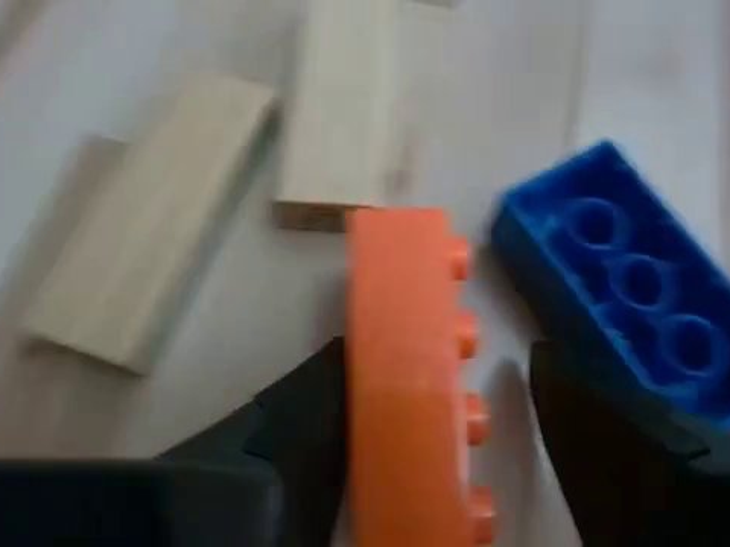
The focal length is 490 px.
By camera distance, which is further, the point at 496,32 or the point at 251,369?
the point at 496,32

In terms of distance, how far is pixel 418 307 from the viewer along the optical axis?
0.089m

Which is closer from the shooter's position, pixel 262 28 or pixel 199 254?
pixel 199 254

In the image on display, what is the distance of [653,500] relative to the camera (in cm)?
6.1

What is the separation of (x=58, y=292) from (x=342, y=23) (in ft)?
0.326

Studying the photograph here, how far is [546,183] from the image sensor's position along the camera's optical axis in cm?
10.9

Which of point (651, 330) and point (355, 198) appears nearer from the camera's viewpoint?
point (651, 330)

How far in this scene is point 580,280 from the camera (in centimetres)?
10.6

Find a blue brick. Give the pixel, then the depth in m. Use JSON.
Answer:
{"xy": [645, 304], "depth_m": 0.102}

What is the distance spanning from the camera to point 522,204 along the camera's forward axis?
0.109 m

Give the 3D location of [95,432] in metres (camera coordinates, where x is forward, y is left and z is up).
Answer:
(0.114, 0.059, -0.035)

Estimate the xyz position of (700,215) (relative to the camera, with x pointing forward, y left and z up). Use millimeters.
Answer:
(131, -93, 16)

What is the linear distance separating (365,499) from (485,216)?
0.081m

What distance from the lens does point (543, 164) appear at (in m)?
0.138

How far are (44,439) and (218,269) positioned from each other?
5.2cm

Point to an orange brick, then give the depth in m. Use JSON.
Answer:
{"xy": [411, 379], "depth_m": 0.084}

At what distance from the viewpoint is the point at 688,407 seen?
93 millimetres

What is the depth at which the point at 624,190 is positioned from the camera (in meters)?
0.108

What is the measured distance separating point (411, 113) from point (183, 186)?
6.6 cm
